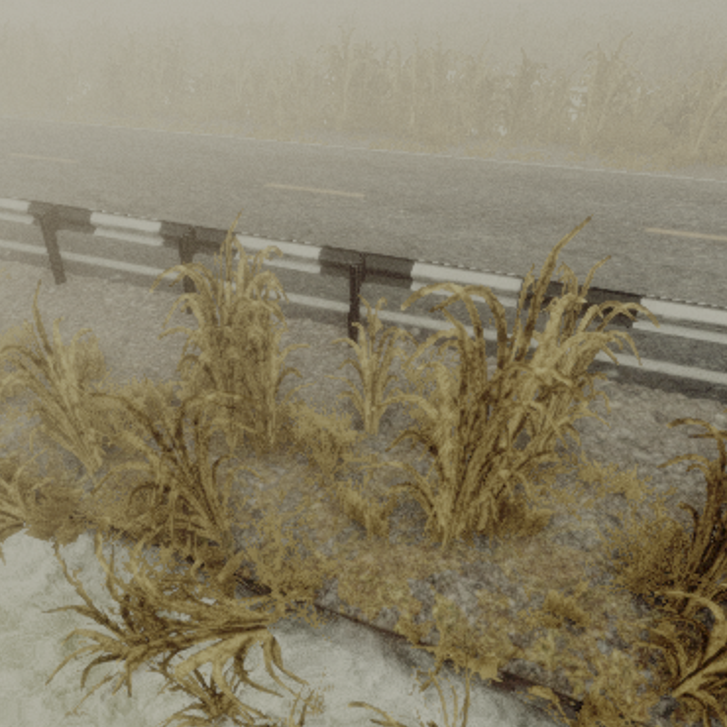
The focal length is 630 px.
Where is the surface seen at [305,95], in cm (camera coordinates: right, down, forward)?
(-172, -726, 1822)

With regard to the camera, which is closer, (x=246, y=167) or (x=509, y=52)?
(x=246, y=167)

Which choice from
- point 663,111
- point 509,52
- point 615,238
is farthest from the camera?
point 509,52

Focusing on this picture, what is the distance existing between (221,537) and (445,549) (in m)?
1.59

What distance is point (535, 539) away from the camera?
4.41 metres

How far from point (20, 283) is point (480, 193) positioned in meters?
7.03

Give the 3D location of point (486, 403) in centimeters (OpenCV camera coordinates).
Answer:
(72, 27, 391)

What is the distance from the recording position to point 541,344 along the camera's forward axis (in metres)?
3.74

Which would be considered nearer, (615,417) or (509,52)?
(615,417)

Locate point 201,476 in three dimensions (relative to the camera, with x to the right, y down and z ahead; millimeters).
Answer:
(-1040, 726, 3847)

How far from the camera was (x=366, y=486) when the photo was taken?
4802 mm

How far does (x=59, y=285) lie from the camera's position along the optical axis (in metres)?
7.79

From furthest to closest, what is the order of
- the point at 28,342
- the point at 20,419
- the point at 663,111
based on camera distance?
the point at 663,111 → the point at 28,342 → the point at 20,419

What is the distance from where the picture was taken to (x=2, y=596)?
448 cm

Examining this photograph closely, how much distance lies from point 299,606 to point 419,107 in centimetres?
1385

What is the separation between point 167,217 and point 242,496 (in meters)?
6.13

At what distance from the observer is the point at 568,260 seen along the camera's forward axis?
826cm

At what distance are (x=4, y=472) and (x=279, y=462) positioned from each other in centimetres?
218

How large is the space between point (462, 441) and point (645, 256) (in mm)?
5810

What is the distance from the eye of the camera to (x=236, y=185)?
10831 millimetres
